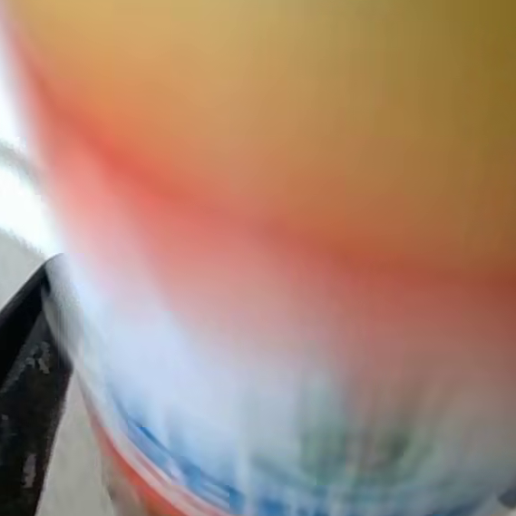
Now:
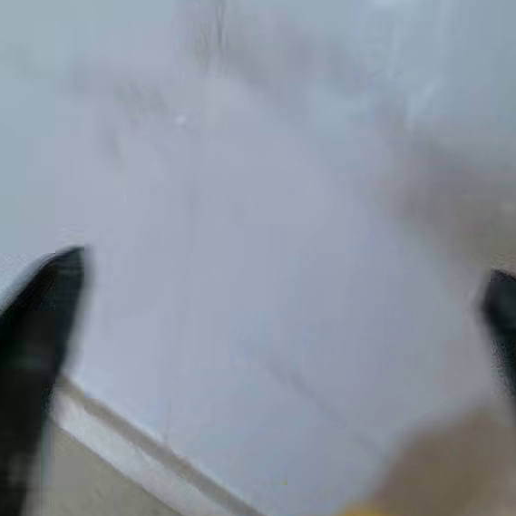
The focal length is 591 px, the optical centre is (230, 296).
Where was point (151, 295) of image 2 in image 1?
out of view
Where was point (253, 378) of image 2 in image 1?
out of view
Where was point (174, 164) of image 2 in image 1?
out of view
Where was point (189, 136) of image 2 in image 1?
out of view
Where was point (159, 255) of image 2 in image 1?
out of view
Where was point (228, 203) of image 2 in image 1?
out of view
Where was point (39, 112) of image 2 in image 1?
out of view
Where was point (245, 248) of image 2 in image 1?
out of view
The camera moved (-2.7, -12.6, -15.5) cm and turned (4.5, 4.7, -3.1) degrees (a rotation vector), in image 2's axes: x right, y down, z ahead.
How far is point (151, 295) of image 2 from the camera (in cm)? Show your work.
Same point in image 1: out of view, so can't triangulate
Depth ≈ 31.8 cm
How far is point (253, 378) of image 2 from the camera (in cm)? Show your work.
Same point in image 1: out of view, so can't triangulate
Depth ≈ 31.2 cm
